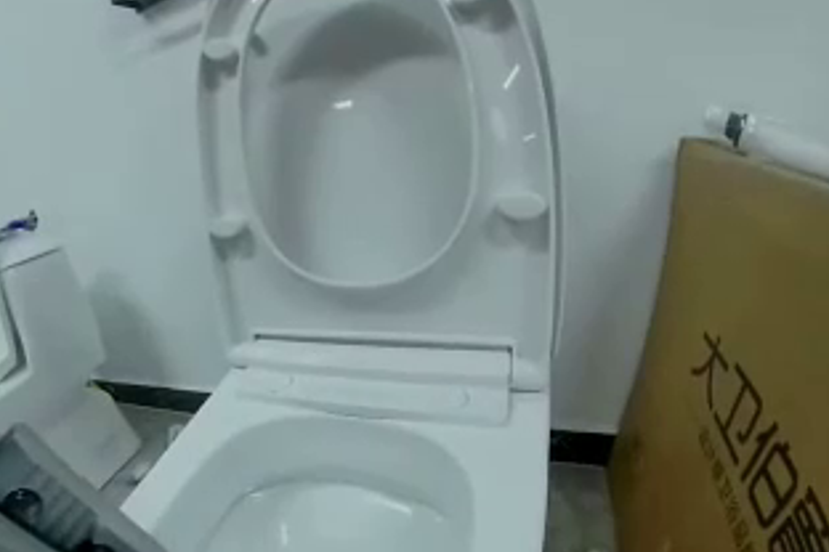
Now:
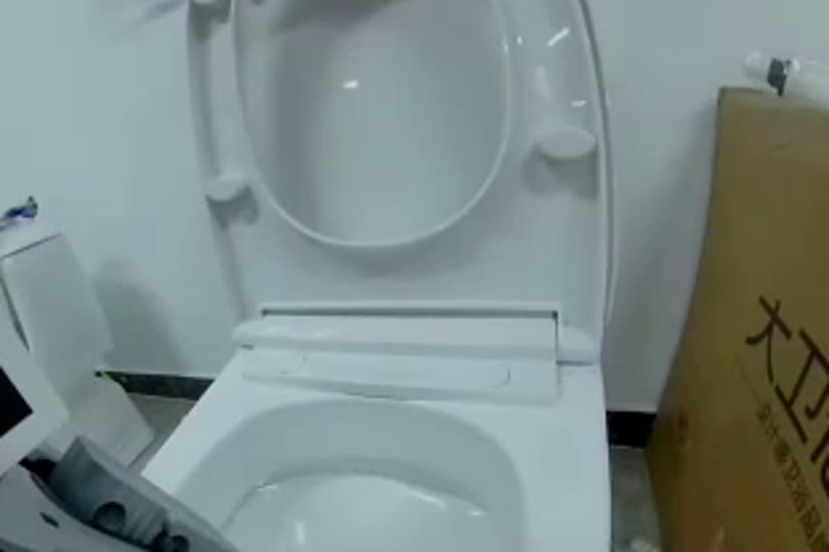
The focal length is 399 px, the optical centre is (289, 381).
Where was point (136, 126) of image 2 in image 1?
[138, 149]
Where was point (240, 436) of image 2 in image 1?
[233, 447]
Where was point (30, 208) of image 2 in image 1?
[31, 221]
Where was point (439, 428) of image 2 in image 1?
[407, 445]
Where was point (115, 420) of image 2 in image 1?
[104, 429]
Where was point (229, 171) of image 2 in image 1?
[231, 211]
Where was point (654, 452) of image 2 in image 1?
[614, 470]
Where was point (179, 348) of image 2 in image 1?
[168, 362]
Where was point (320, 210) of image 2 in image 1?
[309, 251]
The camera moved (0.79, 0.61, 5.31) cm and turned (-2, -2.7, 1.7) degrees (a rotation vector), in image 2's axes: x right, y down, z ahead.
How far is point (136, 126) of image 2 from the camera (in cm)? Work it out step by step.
Same point in image 1: (138, 149)
Lens distortion: too large to triangulate
Depth ≈ 73.5 cm
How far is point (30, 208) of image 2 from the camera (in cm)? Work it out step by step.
Same point in image 1: (31, 221)
Lens distortion: too large to triangulate
Depth ≈ 81.1 cm
